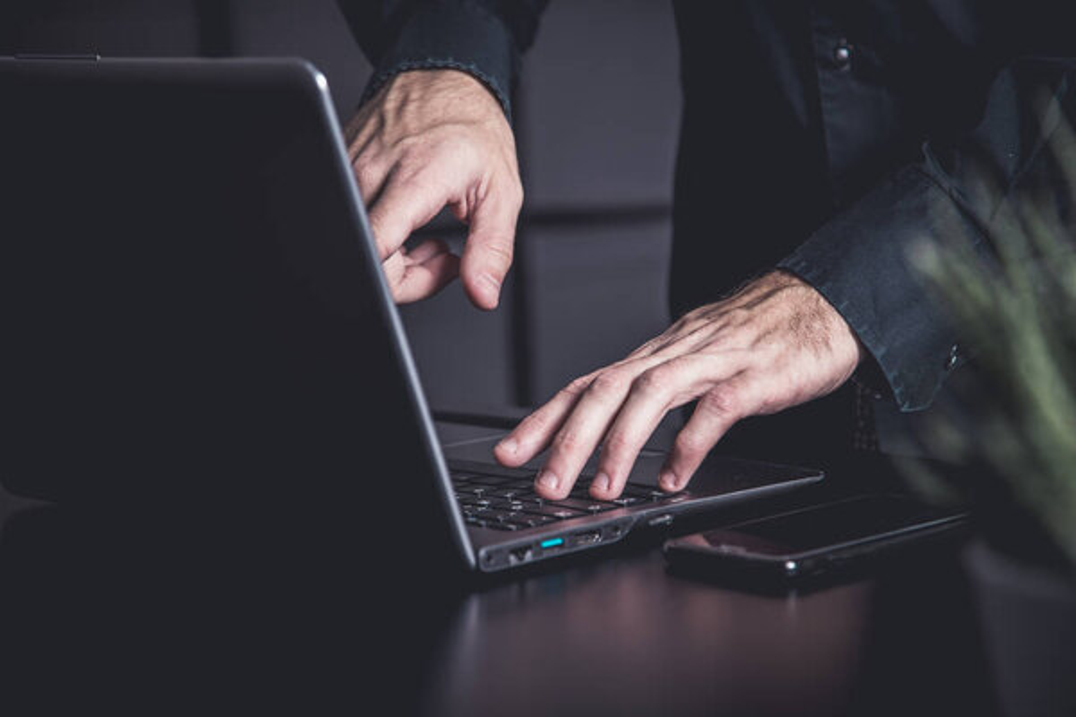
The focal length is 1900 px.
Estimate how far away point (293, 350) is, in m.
0.771
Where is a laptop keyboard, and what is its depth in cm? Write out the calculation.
Position in the image: (531, 506)
Opposite edges: (456, 499), (676, 495)
Span in the image = sqrt((676 - 456)^2 + (499 - 495)^2) = 220 px
Actual span: about 10.0 cm
Depth = focal length * actual span / span in the image = 1900 * 10.0 / 220 = 86.4 cm
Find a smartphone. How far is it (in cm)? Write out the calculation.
Position in the image: (816, 540)
Opposite edges: (666, 558), (963, 518)
Span in the image = sqrt((963 - 666)^2 + (558 - 518)^2) = 300 px
Actual span: about 12.7 cm
Depth = focal length * actual span / span in the image = 1900 * 12.7 / 300 = 80.4 cm
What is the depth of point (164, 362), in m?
0.828
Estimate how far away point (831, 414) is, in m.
1.223
